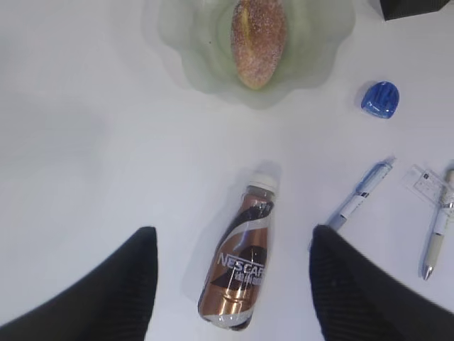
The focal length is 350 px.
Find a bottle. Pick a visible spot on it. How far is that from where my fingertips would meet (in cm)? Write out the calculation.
Where the fingertips would meet: at (234, 251), depth ≈ 12.0 cm
Bottle: at (229, 295), depth ≈ 34.9 cm
Ahead = object depth - fingertip depth = 34.9 - 12.0 = 22.9 cm
Right of the fingertips ≈ -0.1 cm
Down from the fingertips ≈ 10.3 cm
Distance = sqrt(ahead^2 + right^2 + down^2) = sqrt(22.9^2 + (-0.1)^2 + 10.3^2) = 25.1 cm
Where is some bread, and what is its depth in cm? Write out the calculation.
Location: (259, 21)
Edges: (231, 44), (284, 44)
Size in the image = 284 - 231 = 53 px
Actual size ≈ 5.9 cm
Distance = focal length * actual size / size in the image = 350 * 5.9 / 53 = 39.0 cm
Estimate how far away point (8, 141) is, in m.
0.432
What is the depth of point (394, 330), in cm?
6.5
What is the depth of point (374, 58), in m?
0.436
